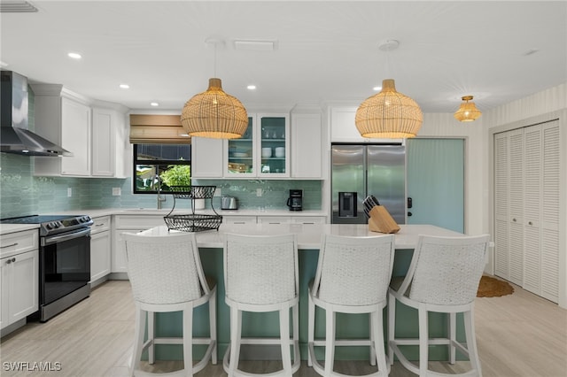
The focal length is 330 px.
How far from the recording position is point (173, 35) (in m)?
2.50

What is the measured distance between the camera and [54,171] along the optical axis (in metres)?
3.85

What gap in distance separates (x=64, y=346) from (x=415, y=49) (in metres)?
3.71

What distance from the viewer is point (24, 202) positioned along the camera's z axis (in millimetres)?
3691

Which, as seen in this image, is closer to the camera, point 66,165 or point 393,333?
point 393,333

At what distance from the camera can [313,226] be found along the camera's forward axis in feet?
9.71

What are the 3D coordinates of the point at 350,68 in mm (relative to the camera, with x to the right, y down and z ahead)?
(637, -1144, 3160)

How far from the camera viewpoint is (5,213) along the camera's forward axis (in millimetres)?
3441

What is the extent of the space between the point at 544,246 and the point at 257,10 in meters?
4.13

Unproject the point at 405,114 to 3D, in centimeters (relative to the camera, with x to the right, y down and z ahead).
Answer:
(84, -51, 228)

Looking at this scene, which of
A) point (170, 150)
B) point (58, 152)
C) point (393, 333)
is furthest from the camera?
point (170, 150)

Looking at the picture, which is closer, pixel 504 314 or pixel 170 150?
pixel 504 314

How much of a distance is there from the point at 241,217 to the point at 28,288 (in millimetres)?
2285

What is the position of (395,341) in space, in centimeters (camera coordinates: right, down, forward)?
(78, 106, 230)

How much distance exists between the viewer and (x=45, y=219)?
3.36m

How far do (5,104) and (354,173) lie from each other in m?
3.83

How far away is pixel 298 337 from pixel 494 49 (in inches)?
108

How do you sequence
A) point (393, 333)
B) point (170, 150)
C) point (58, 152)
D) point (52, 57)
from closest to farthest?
point (393, 333)
point (52, 57)
point (58, 152)
point (170, 150)

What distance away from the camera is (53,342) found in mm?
2711

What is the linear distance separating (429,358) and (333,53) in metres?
2.52

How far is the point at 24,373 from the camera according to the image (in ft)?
7.49

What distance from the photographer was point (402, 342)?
231 centimetres

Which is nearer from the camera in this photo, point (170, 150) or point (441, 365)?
point (441, 365)
